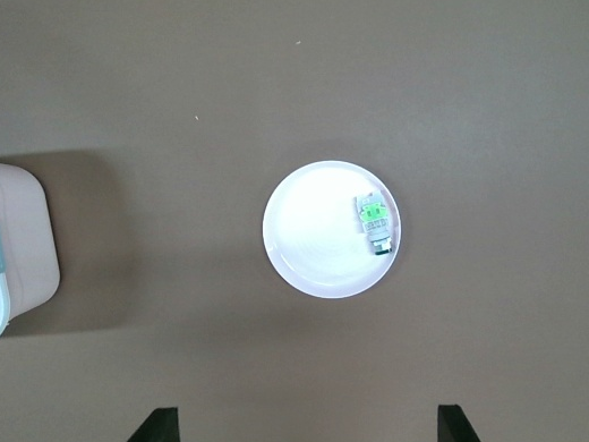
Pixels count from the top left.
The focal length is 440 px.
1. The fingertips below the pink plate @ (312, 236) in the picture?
Yes
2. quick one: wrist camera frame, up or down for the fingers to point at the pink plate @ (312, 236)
Up
